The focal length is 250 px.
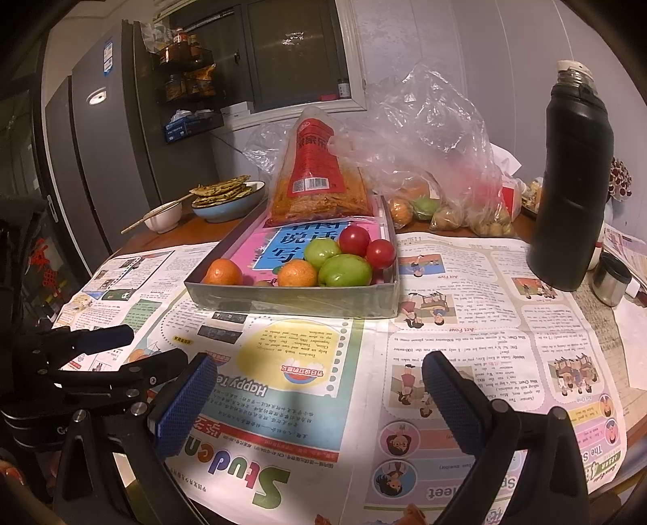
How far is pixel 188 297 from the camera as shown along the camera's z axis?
0.294m

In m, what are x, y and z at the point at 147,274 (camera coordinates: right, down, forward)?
(-0.312, -0.014, 0.366)

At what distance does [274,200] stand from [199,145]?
110.6 cm

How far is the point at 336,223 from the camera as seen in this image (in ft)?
1.314

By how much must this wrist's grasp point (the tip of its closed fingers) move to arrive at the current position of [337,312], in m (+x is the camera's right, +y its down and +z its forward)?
(0.014, -0.009, 0.101)

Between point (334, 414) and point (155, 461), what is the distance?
0.136 meters

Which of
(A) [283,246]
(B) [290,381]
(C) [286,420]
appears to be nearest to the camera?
(C) [286,420]

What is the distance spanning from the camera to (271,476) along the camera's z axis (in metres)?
0.122

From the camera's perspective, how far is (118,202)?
2.681 ft

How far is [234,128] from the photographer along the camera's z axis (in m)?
1.202

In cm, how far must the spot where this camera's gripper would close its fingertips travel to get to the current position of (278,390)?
7.8

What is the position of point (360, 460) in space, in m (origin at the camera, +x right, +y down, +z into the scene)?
(0.025, 0.114, 0.127)

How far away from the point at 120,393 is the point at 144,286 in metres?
0.319

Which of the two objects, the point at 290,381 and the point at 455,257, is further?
the point at 455,257

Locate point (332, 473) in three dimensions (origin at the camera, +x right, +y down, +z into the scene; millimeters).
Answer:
(7, 120, 122)

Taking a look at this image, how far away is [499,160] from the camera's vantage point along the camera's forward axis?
0.353 meters

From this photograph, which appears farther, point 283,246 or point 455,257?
point 283,246

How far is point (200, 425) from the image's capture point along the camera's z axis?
0.153m

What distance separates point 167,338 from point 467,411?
28.0 cm

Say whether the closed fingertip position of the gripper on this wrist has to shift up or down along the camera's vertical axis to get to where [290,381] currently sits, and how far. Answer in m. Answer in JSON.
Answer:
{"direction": "down", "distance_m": 0.042}

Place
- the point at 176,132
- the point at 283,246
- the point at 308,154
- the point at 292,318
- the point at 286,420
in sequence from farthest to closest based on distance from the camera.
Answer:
the point at 176,132, the point at 308,154, the point at 283,246, the point at 292,318, the point at 286,420

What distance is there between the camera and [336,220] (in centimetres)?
39.2

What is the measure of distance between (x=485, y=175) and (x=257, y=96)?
4.736ft

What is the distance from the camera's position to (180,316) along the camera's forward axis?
263 millimetres

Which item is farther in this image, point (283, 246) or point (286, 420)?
point (283, 246)

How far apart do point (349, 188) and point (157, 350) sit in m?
0.362

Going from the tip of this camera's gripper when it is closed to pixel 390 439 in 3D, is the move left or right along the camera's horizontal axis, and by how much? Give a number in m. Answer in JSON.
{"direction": "right", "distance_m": 0.045}
